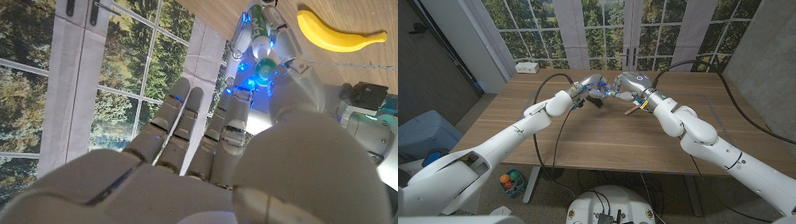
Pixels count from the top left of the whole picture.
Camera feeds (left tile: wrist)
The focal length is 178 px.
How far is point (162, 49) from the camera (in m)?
0.552
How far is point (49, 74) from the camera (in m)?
0.423
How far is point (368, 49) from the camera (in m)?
0.405
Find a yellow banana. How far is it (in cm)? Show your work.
Pixel: (341, 38)
Edges: (298, 22), (369, 45)
Size in pixels = sqrt((369 - 298)**2 + (45 - 22)**2) = 75 px
True size ~ 15.1 cm
Distance = focal length * true size / size in pixels = 178 * 15.1 / 75 = 35.8 cm
